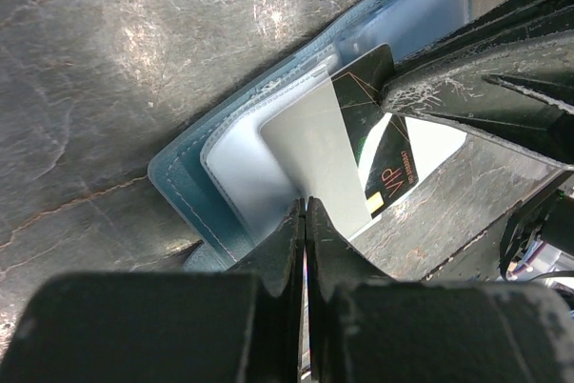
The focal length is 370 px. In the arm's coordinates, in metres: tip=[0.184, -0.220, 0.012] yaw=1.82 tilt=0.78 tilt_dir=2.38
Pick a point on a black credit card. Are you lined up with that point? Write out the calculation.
Black credit card: pixel (357, 102)
Spot straight below the gripper: (293, 201)
Offset right in the image ~ 0.022 m
Offset up in the image ~ 0.041 m
Image right, in the arm's axes = (cos(yaw), sin(yaw)) = (cos(1.82), sin(1.82)) = (-0.247, 0.969)
Image up, in the arm's axes = (-sin(yaw), cos(yaw)) = (-0.969, -0.247)
Move = offset right * image right + offset up * image up = 0.022 * (-0.247, 0.969) + 0.041 * (-0.969, -0.247) = (-0.045, 0.011) m
New position = tip + move = (0.184, -0.220) + (-0.045, 0.011) = (0.139, -0.209) m
Length of the move = sqrt((-0.045)**2 + 0.011**2) = 0.046 m
Lined up (within 0.02 m)? 0.046 >= 0.02, so no
